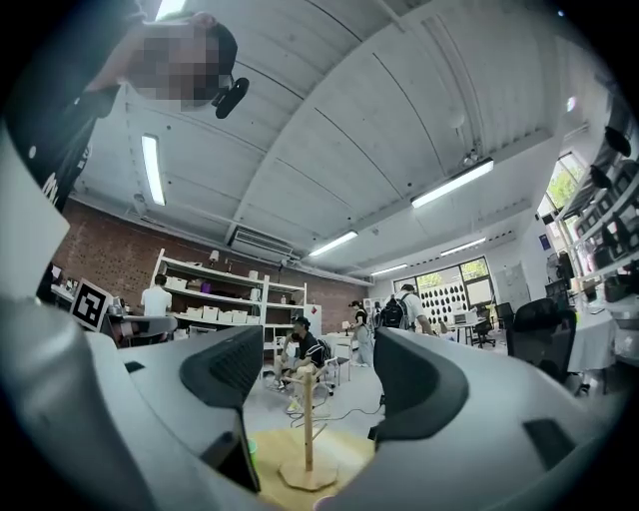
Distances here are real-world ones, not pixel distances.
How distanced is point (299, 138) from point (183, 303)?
342.1 cm

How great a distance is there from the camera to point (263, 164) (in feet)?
5.042

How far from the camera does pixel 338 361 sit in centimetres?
230.1

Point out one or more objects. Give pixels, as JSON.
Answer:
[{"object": "brick wall", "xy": [110, 255]}, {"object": "mug tree", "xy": [309, 433]}]

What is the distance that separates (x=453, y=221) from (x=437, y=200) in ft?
3.353

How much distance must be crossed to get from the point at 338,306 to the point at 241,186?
4.710 metres

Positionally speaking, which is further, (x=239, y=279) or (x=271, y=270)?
(x=271, y=270)

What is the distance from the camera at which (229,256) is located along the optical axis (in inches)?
130.13

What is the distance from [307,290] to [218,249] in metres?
2.721

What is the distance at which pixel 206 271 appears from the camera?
2.350 meters

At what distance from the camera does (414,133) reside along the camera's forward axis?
4.107 feet

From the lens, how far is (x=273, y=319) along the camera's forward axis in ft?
11.433

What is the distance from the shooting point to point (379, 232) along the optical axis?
3.193m

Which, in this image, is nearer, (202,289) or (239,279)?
(202,289)

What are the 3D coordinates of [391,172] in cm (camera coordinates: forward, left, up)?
(179.6, -102.4, 110.8)

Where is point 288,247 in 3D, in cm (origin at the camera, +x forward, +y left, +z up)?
(353.8, 68.8, 14.5)

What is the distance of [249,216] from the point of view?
107.15 inches

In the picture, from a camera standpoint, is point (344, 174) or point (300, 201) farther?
point (300, 201)
